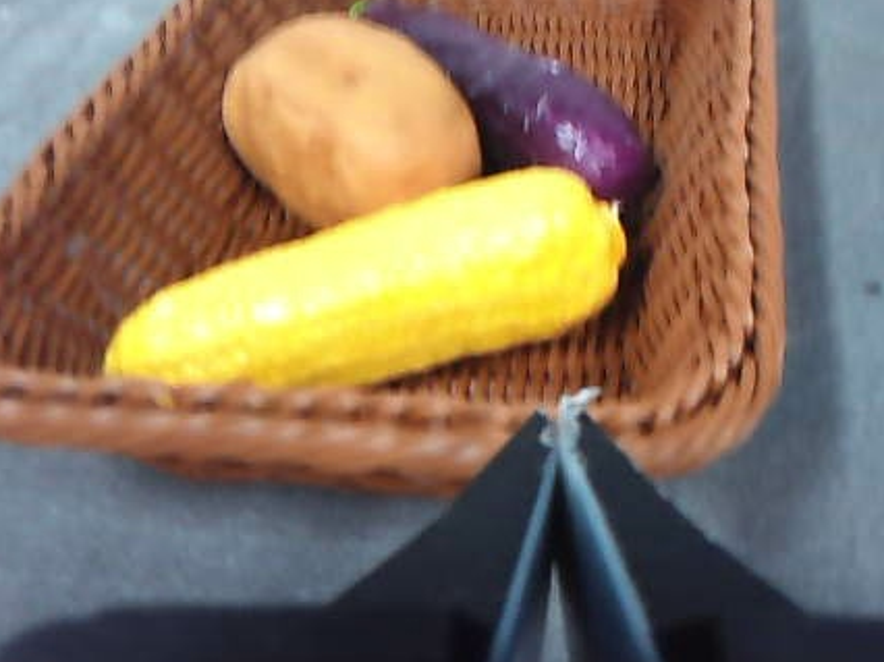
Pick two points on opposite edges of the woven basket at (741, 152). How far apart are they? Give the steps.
Physical size ≈ 19.3 cm
Opposite edges: (11, 185), (777, 169)
Size in the image = √((777 − 11)² + (185 − 169)²) = 766 px
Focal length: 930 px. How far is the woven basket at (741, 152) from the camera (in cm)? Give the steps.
Distance from the camera = focal length × physical size / size in the image = 930 × 19.3 / 766 = 23.4 cm
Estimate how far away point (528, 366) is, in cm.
26.0
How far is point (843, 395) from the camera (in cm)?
25.3
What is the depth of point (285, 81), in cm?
25.8
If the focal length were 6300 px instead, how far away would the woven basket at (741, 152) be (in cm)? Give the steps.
Distance from the camera = focal length × physical size / size in the image = 6300 × 19.3 / 766 = 158.7 cm
